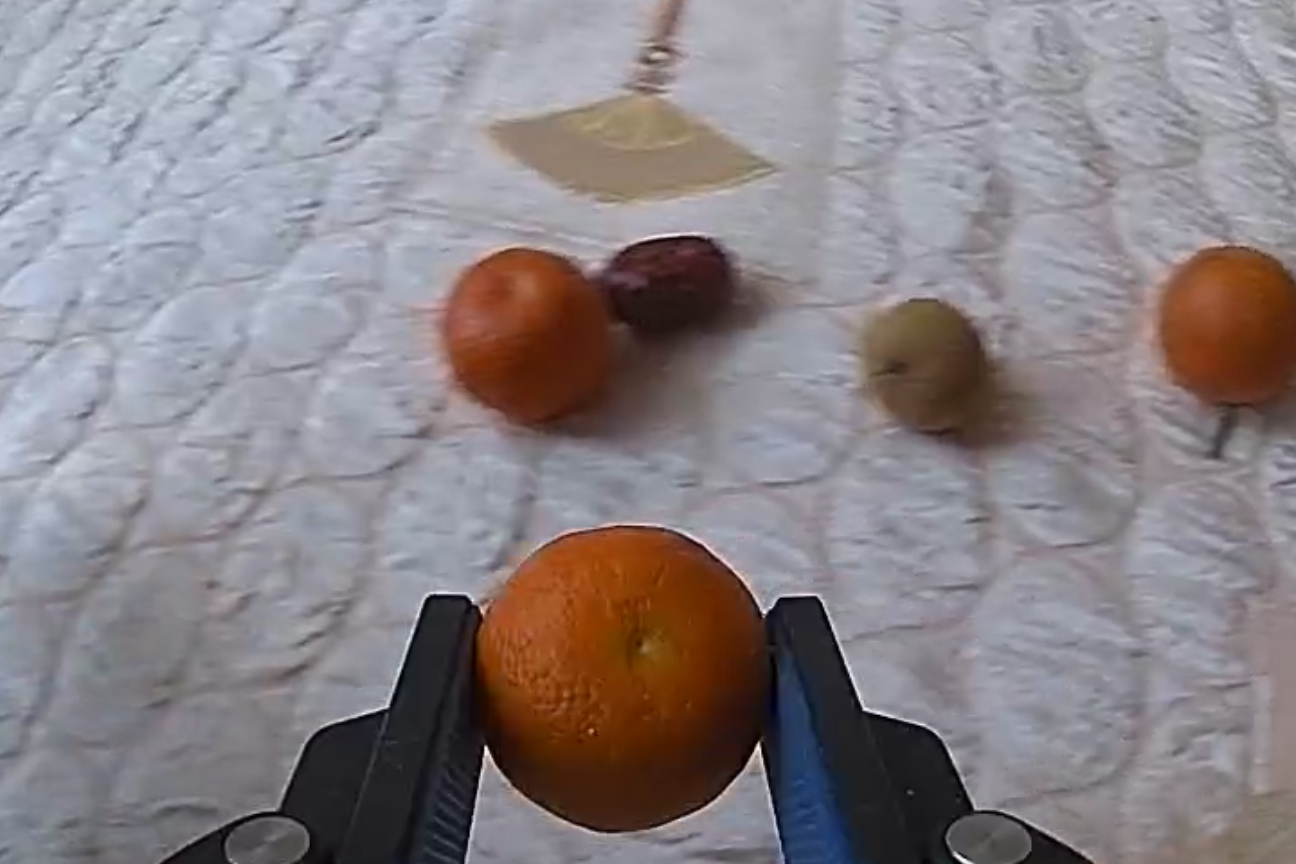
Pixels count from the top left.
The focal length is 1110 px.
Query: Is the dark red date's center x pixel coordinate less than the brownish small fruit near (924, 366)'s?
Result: yes
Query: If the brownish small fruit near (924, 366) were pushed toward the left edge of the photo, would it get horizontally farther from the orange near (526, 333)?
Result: no
